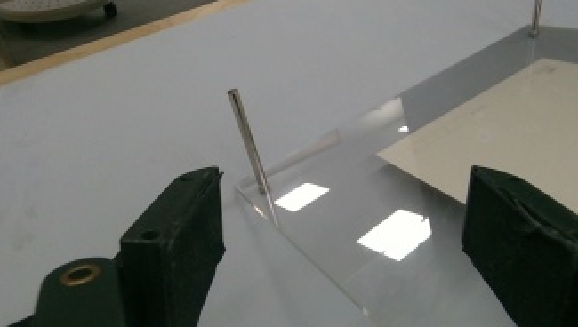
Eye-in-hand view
<question>Range to the surface at (x=553, y=87) (inches)?</question>
<answer>11.8 inches</answer>
<question>the surface at (x=429, y=114) vs the surface at (x=56, y=13), which is further away</question>
<answer>the surface at (x=56, y=13)</answer>
<question>which is deeper the surface at (x=260, y=237) or the surface at (x=306, y=128)</question>
<answer>the surface at (x=306, y=128)</answer>
